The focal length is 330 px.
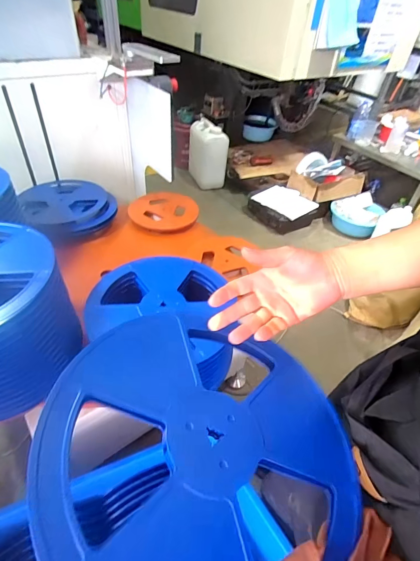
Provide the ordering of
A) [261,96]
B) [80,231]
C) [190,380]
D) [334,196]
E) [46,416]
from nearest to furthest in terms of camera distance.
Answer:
[46,416], [190,380], [80,231], [334,196], [261,96]

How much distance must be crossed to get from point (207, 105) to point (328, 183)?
115.3 centimetres

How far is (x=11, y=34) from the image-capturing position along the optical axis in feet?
4.032

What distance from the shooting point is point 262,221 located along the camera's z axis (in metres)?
2.270

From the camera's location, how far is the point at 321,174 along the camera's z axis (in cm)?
225.8

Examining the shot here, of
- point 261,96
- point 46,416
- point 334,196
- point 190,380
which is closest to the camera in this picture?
point 46,416

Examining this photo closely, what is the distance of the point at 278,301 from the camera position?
1.306ft

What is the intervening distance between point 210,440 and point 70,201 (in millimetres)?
1115

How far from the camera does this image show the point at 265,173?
2458 millimetres

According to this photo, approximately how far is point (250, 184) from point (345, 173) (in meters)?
0.665

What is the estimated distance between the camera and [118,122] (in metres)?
1.345

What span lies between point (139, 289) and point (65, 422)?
517 mm

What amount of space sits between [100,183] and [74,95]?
0.373m

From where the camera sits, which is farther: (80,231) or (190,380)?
(80,231)

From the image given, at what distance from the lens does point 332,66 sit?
6.583ft

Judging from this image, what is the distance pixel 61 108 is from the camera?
123.5cm

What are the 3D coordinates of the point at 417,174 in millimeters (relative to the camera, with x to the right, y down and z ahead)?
(1311, -666, 2051)

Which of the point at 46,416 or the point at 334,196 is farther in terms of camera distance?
the point at 334,196

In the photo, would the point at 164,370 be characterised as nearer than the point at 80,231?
Yes

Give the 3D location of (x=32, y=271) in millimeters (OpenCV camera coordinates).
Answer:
(-335, -17, 615)

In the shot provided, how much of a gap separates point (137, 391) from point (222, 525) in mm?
143

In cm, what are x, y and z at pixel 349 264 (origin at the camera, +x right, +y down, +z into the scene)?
(16.0, -1.8, 37.3)

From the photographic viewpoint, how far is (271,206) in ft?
6.914
